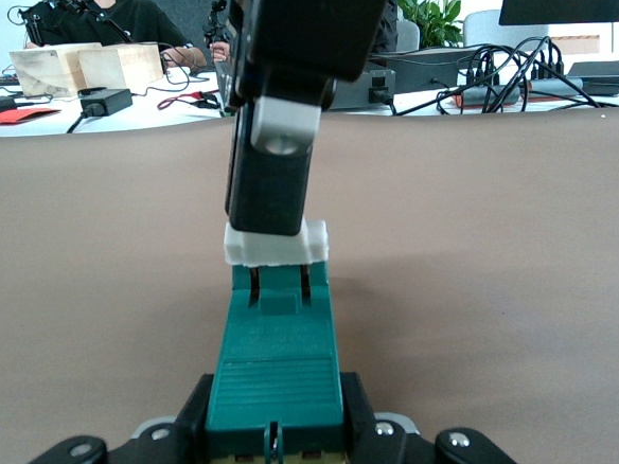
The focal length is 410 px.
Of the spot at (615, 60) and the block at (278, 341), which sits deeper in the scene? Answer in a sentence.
In this photo, of the spot at (615, 60) and the block at (278, 341), the more distant one is the spot at (615, 60).
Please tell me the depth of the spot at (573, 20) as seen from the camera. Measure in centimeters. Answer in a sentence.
The distance between the lens and the spot at (573, 20) is 73.3 cm.
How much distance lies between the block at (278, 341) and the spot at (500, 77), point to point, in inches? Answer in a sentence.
The estimated distance from the spot at (500, 77) to the block at (278, 341) is 25.4 in.
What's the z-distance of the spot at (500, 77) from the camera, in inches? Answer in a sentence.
The spot at (500, 77) appears at a camera distance of 25.2 in.
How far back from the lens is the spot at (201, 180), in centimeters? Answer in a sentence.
The spot at (201, 180) sits 38.7 cm from the camera.
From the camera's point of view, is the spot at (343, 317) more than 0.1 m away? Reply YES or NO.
YES.
